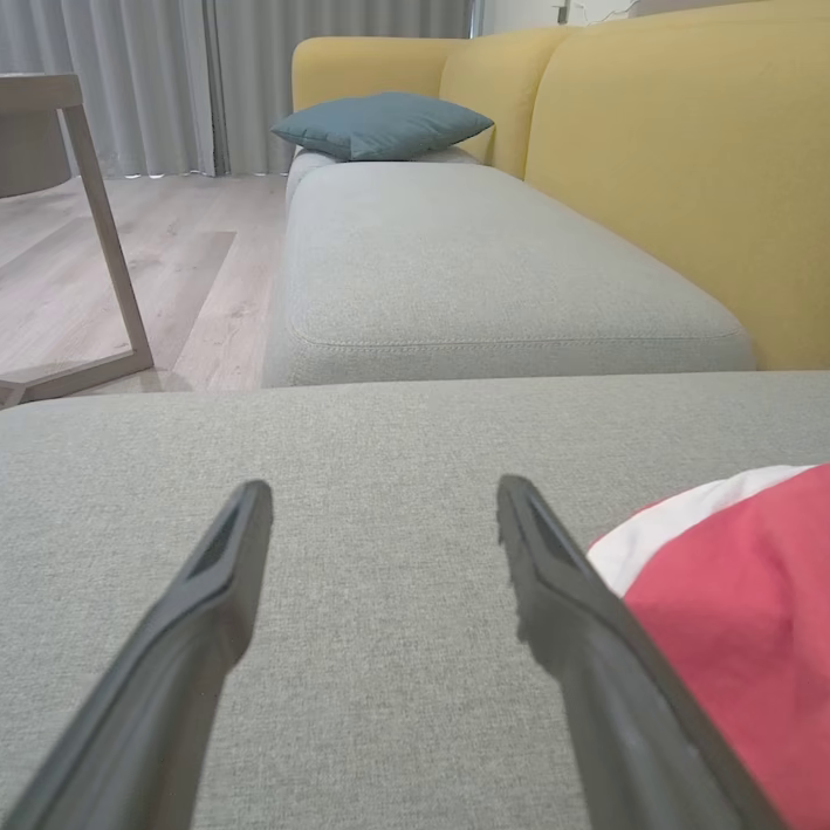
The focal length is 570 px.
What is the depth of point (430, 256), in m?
0.737
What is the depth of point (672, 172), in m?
0.862
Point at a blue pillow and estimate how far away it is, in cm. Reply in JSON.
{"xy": [384, 127], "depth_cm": 153.1}
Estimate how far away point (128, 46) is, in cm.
303.4
